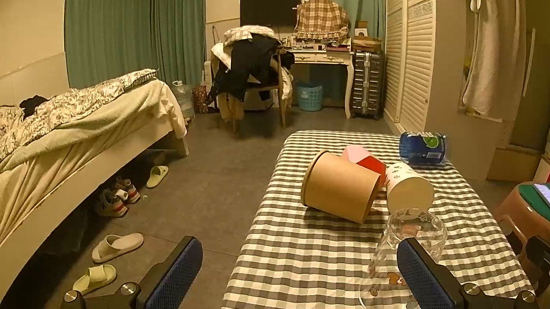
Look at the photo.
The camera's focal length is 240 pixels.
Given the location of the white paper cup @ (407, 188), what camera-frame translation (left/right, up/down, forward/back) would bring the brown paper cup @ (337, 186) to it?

right by 100 millimeters, down by 4 millimeters, forward by 5 millimeters

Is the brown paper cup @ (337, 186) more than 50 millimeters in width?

yes

